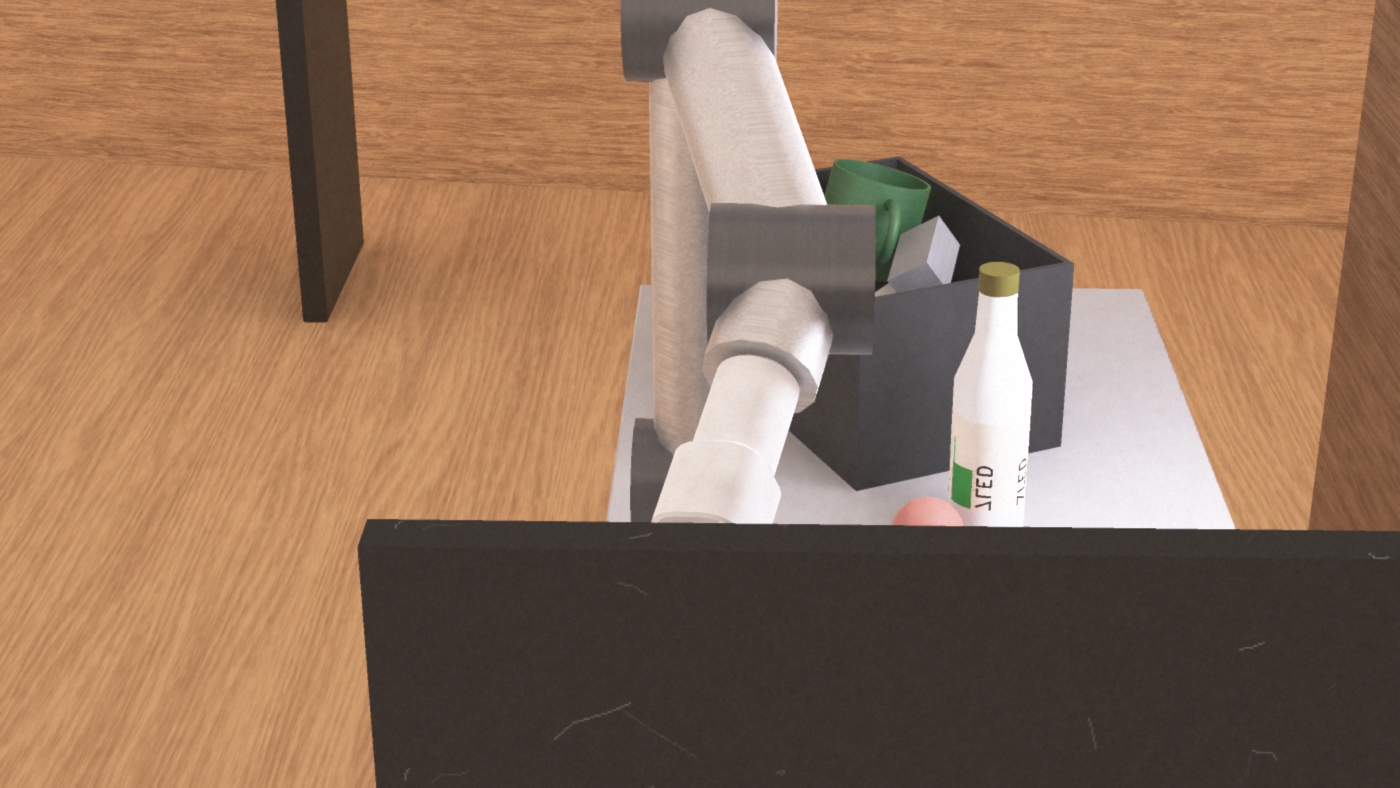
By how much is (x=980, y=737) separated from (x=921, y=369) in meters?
1.061

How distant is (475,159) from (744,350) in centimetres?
391.2

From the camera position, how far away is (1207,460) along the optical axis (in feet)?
6.254

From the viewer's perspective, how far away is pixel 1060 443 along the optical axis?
1930mm

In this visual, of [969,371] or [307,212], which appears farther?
[307,212]

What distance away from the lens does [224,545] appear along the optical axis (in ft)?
11.515

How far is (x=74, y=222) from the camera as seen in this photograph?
480.9cm

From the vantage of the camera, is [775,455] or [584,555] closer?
[584,555]

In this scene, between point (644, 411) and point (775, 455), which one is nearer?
point (775, 455)

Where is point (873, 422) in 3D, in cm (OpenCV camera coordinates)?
(14.3, 2.3, 183.7)

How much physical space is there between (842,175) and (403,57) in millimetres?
3117

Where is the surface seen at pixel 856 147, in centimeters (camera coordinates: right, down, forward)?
(33.9, -53.4, 484.1)

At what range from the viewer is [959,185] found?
4.838 meters

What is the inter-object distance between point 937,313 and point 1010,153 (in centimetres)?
303.9

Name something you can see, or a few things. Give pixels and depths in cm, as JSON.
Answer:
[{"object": "bottle", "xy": [991, 410], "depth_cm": 170.2}]

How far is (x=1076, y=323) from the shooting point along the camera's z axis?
7.133 feet

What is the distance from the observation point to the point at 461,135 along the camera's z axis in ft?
16.353

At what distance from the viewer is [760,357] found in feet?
3.789
